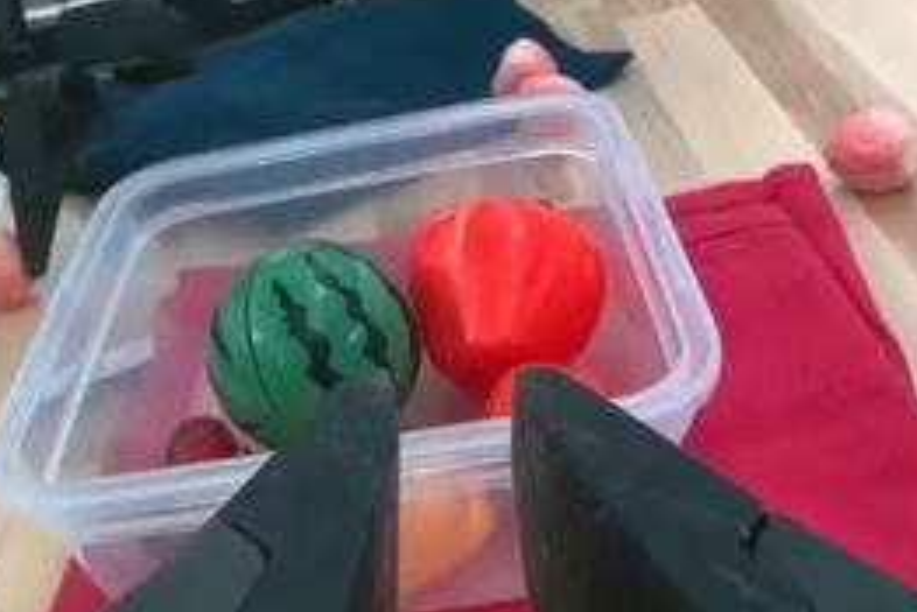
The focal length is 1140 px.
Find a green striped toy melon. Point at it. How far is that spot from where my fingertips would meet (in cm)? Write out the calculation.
Where the fingertips would meet: at (453, 409), depth ≈ 10.9 cm
Green striped toy melon: at (316, 316), depth ≈ 31.0 cm
Ahead = object depth - fingertip depth = 31.0 - 10.9 = 20.1 cm
Right of the fingertips ≈ -1.8 cm
Down from the fingertips ≈ 0.9 cm
Distance = sqrt(ahead^2 + right^2 + down^2) = sqrt(20.1^2 + (-1.8)^2 + 0.9^2) = 20.2 cm
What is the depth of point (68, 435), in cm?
29.0
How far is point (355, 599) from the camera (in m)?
0.065
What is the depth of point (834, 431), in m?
0.296
